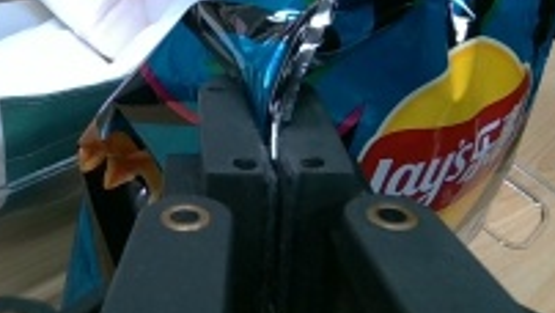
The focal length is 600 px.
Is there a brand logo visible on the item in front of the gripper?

Yes, a Lay's logo is visible on it.

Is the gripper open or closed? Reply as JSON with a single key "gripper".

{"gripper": "closed"}

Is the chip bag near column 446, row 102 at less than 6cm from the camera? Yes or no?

No.

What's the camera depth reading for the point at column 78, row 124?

22.2cm.

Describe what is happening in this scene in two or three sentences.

A dark two-jawed gripper is pinching the top of a shiny blue snack bag with a red and yellow Lay's logo. The bag hangs in front of the camera, above a light wood-look surface. A pale object with a teal-green part is at the left, and a thin metal wire shape is at the right.

